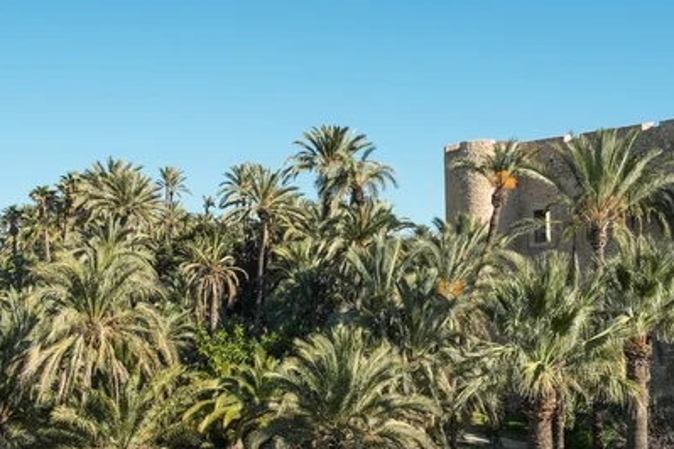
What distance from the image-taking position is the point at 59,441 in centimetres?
2144

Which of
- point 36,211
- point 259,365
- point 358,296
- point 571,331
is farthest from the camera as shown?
point 36,211

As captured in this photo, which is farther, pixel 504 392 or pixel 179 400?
pixel 179 400

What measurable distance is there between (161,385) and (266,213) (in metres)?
19.6

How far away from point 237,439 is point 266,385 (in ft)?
6.69

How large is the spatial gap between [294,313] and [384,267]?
7.60 metres

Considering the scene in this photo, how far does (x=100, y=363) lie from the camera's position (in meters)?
22.3

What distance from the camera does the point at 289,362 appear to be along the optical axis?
70.9 ft

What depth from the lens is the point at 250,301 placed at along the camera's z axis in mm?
44350

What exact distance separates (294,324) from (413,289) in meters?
8.65

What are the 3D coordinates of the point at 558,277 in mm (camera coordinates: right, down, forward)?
(4307, 1038, 17852)

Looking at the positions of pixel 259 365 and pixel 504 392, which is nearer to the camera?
pixel 504 392

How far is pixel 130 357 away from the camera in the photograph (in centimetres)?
2392

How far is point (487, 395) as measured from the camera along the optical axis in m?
22.1

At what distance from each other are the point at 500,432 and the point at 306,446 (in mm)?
19051

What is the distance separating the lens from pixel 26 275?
41.5m

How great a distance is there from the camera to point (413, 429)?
20689 millimetres

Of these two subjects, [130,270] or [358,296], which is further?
[358,296]

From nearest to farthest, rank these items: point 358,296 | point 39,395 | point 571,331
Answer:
1. point 571,331
2. point 39,395
3. point 358,296

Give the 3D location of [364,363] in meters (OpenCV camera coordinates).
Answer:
(0.62, 3.18, 20.86)

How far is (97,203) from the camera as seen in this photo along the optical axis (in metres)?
45.2

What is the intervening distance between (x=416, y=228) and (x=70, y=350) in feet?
51.5

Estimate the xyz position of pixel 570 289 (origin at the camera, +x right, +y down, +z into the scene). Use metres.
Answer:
(4.59, 1.28, 18.06)
